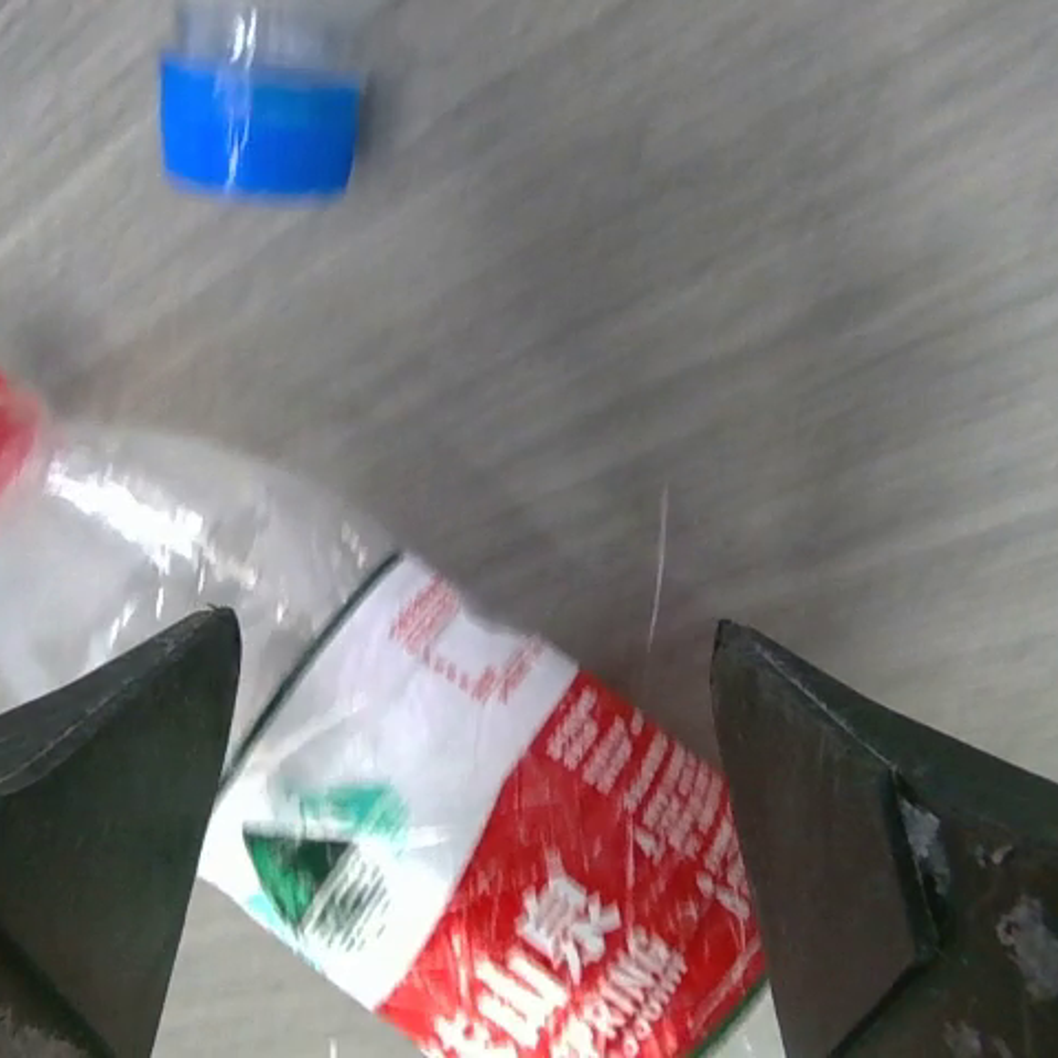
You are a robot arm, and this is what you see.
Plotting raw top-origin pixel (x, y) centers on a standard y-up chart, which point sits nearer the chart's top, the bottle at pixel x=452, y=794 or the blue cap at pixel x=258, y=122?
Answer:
The bottle
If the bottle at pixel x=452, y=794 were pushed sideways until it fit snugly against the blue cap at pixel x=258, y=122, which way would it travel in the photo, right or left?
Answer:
Left
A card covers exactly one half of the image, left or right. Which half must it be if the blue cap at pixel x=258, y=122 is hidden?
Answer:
Left
